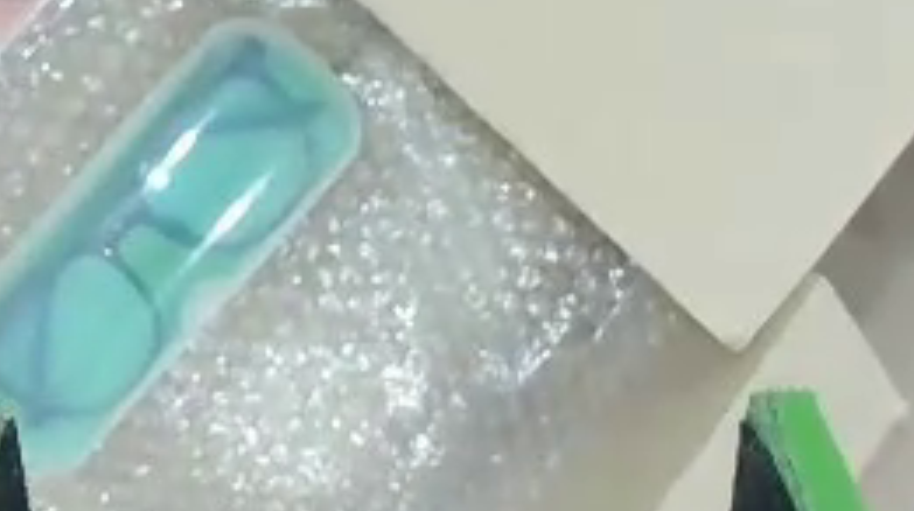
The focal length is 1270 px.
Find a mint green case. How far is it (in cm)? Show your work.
Position in the image: (225, 159)
Edge pixels: (74, 178), (217, 307)
Apparent size = sqrt((217 - 74)**2 + (307 - 178)**2) = 193 px
Physical size ~ 6.2 cm
Distance from the camera = focal length * physical size / apparent size = 1270 * 6.2 / 193 = 40.8 cm
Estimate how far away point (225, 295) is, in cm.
40.4
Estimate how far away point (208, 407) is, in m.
0.416
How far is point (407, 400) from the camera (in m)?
0.424
